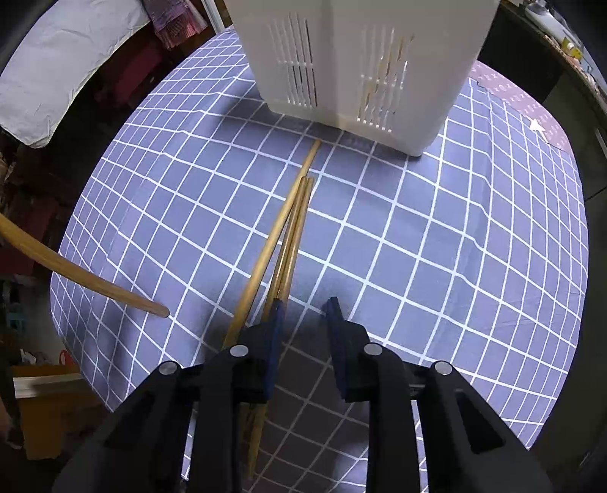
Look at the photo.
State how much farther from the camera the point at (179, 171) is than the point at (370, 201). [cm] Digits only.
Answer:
2.6
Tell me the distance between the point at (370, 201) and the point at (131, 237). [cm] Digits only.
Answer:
19.5
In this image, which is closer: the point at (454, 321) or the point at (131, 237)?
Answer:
point at (454, 321)
